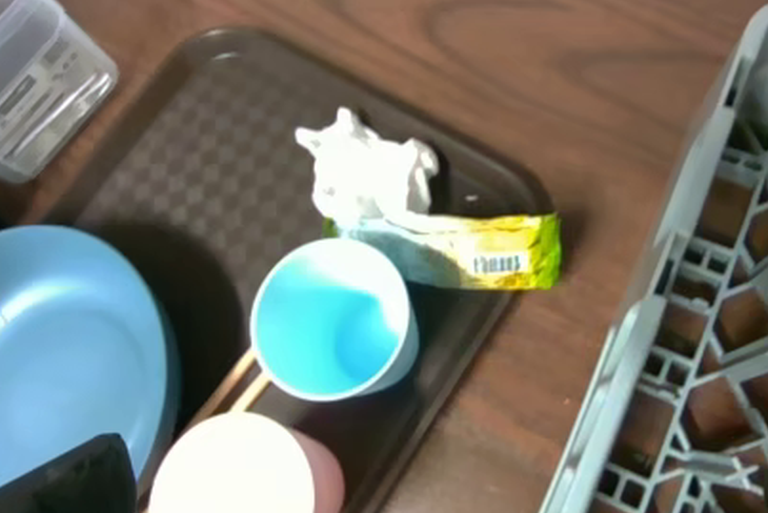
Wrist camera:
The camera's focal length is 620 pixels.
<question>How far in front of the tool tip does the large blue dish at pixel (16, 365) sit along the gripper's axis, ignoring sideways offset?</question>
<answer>0.259 m</answer>
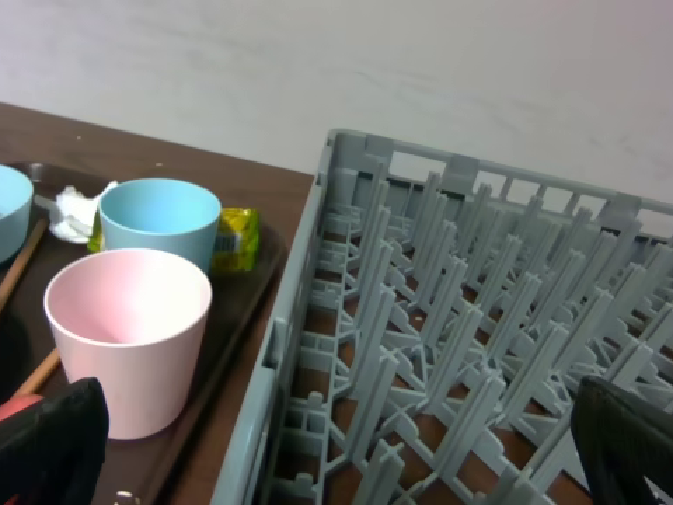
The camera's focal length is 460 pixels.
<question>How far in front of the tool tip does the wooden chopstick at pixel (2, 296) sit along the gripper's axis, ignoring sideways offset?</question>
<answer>0.194 m</answer>
